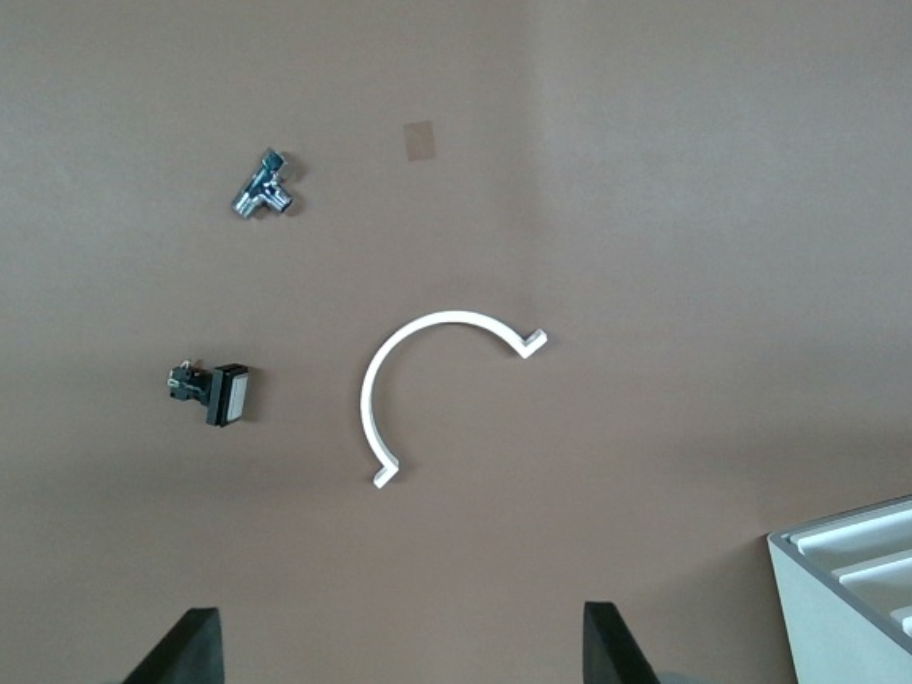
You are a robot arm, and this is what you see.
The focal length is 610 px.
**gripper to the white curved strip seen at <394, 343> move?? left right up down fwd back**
The three-part move needed to put the fingertips on the white curved strip seen at <394, 343> is 0.033 metres left, 0.066 metres up and 0.370 metres forward.

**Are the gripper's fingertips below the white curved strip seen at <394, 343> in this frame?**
Yes.

